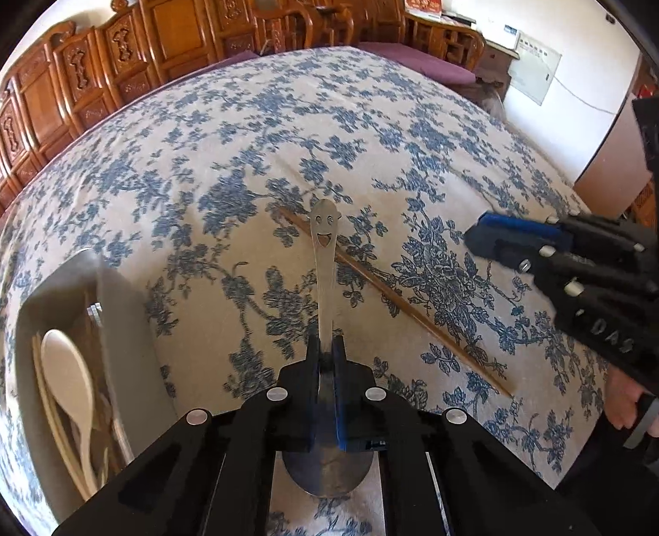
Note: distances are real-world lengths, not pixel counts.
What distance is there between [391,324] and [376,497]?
10.4 cm

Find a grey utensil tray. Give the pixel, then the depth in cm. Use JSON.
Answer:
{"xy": [116, 313], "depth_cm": 10.5}

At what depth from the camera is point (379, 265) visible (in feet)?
0.554

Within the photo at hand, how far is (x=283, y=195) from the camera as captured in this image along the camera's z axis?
0.199m

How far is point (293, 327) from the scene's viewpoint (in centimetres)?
14.7

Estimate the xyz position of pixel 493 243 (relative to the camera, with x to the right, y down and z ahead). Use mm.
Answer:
(85, -14, 115)

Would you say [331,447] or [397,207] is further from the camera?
[397,207]

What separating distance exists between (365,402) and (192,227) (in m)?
0.178

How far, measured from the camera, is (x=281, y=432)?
0.215 feet

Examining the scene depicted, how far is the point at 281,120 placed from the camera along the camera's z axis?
26.1cm

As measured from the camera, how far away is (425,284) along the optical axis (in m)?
0.163

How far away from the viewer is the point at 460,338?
0.474 ft

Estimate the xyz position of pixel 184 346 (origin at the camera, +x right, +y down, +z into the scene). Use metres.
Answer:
(-0.090, 0.048, 0.137)

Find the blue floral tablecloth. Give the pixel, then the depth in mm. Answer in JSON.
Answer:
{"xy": [225, 131], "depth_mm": 248}

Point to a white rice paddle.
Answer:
[69,384]

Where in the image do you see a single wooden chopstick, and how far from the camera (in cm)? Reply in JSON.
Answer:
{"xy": [402, 304], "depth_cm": 15.5}

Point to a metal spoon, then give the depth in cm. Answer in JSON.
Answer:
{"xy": [325, 262], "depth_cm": 12.8}

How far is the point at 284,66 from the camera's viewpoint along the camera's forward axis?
1.258ft

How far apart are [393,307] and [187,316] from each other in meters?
0.131

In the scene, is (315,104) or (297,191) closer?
(297,191)

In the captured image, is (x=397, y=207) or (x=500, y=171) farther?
(x=500, y=171)

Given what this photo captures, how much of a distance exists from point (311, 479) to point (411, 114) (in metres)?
0.370
